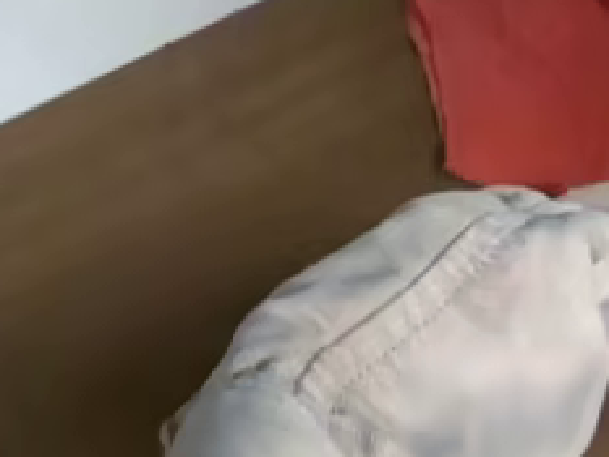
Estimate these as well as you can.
Measured from the camera, the spot at (145, 118) is 25.9 in away.
Measured from the camera, the spot at (233, 105) is 25.7 in away.
Measured from the camera, the spot at (362, 63) is 25.9 in away.
Measured from the camera, the spot at (126, 280) is 23.1 in away.
Measured from the camera, the spot at (487, 184) is 23.0 in away.
Measured from the camera, the spot at (74, 395) is 21.5 in away.
Going straight from the spot at (359, 181) to the spot at (233, 105) covers 4.7 in.
The distance from the camera to the spot at (359, 181) is 23.8 in.
